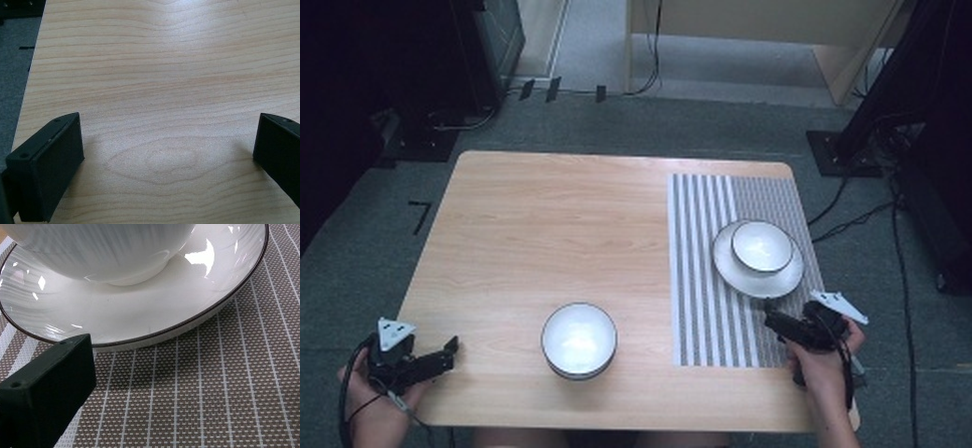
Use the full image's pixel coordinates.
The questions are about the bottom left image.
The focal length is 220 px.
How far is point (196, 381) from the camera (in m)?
0.116
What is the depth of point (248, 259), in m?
0.133
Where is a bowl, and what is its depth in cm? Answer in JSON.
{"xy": [95, 241], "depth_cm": 9.2}
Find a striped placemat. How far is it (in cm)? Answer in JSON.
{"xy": [221, 398], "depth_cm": 10.9}
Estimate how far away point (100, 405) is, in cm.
11.6
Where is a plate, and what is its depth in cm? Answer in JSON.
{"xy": [121, 314], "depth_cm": 14.4}
